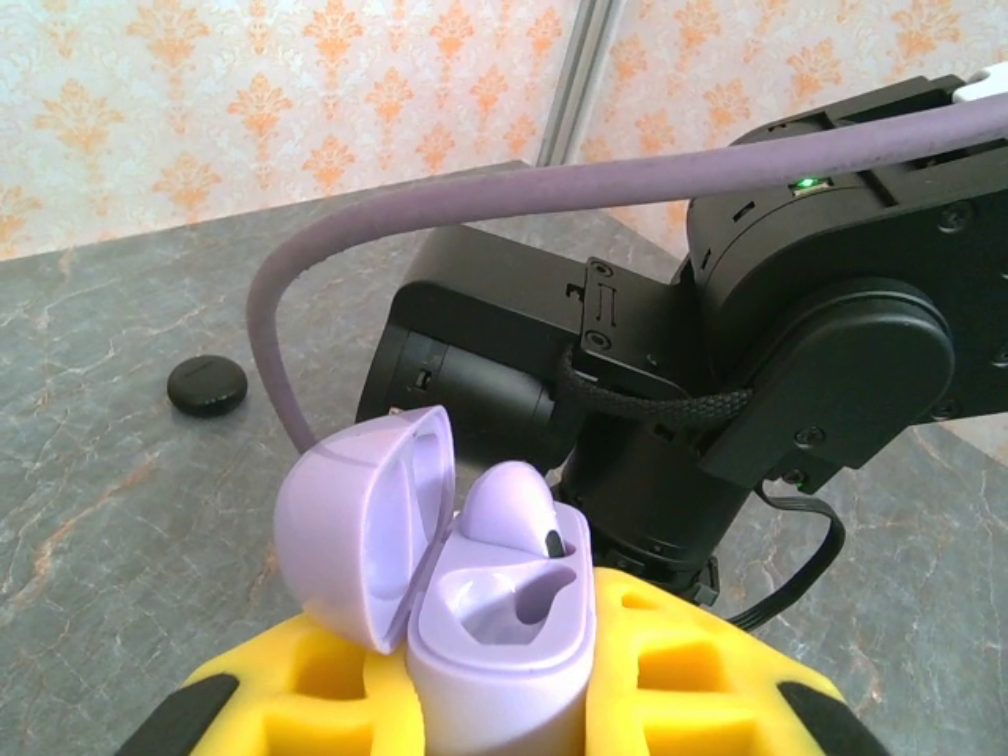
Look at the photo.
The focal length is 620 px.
The width of the lilac earbud is 0.012 meters.
The straight-line distance between the lilac case at 495,621 and the lid at 363,518 is 0.023 meters.
The distance from the camera to the lilac earbud comes out to 0.081 meters.
